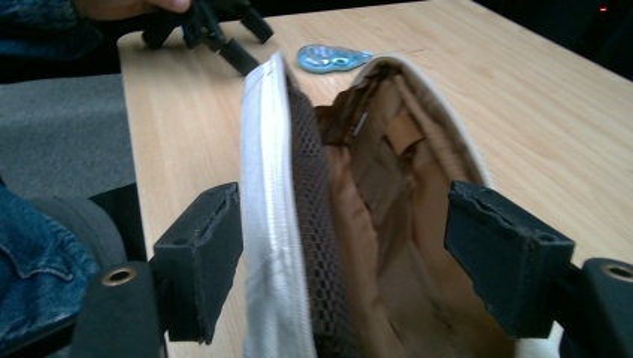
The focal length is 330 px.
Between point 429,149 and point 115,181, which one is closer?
point 429,149

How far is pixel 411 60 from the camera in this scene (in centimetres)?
42.2

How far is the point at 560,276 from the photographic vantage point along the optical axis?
0.065 metres

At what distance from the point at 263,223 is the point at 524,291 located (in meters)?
0.072

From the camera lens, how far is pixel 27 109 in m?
1.437

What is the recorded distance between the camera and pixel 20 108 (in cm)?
143.8

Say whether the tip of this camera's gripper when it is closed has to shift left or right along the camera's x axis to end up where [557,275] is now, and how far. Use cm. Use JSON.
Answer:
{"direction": "right", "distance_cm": 4.0}

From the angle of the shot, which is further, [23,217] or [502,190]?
[502,190]

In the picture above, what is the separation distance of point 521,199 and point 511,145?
0.072 metres

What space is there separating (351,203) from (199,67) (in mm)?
254

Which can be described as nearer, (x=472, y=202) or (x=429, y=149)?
(x=472, y=202)

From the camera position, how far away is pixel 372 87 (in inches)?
8.83

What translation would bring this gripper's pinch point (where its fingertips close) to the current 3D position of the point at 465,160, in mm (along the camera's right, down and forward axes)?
(60, -15, 37)

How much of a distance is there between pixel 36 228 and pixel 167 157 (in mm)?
102

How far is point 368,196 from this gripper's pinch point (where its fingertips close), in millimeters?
124

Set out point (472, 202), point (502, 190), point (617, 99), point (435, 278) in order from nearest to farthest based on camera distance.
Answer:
point (472, 202)
point (435, 278)
point (502, 190)
point (617, 99)

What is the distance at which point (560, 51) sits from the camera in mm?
479

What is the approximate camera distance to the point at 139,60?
1.226 ft

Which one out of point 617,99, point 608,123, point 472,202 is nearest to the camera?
point 472,202

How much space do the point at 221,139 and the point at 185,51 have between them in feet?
0.569

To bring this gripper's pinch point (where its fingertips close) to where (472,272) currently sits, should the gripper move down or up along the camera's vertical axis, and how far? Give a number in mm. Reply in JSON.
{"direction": "down", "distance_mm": 18}

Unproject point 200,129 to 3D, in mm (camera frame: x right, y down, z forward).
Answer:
(-107, -46, 301)

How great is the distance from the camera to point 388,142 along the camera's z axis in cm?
20.5

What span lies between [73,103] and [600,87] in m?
1.847

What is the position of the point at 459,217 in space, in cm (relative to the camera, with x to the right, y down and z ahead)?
(3.9, 1.1, 8.9)

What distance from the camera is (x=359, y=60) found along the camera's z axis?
394 mm

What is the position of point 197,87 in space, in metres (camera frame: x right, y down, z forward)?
(-0.126, -0.098, 0.346)
